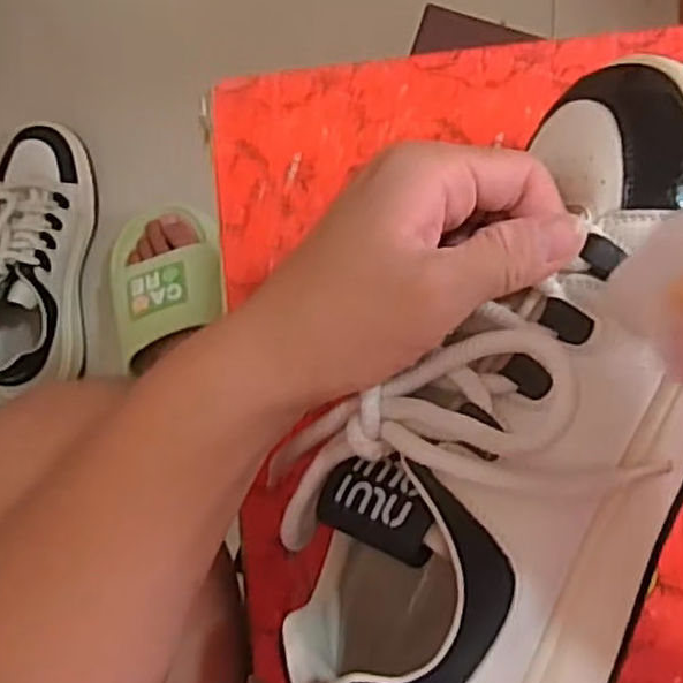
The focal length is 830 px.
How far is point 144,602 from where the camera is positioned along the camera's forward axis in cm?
25.0

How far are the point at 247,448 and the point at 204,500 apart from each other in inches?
0.81

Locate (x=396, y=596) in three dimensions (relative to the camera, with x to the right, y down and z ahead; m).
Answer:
(0.020, 0.094, 0.300)

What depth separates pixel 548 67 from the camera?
0.354m

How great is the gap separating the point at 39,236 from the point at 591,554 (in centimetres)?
62.5

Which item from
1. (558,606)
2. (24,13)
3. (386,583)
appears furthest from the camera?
(24,13)

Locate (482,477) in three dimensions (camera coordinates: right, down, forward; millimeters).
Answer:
(41, 40, 240)

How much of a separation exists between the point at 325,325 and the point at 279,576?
0.149m

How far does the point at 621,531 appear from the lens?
254 mm

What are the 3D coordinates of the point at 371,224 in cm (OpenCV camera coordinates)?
(0.9, -3.3, 23.9)

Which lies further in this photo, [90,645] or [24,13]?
[24,13]

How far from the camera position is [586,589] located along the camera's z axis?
0.254 meters

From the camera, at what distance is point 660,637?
0.323 meters

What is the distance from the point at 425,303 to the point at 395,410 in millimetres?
42

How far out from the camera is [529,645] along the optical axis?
0.251 m

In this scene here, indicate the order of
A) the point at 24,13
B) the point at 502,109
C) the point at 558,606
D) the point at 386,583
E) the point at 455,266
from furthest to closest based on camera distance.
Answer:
the point at 24,13, the point at 502,109, the point at 386,583, the point at 558,606, the point at 455,266

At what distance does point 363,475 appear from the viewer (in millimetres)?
261

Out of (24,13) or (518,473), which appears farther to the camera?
(24,13)

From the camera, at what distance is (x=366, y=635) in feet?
0.967

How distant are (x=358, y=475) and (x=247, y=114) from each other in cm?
17.7

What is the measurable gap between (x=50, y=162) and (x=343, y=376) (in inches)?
24.03

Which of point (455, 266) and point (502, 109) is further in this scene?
point (502, 109)

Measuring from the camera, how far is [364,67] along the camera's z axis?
35.9 cm
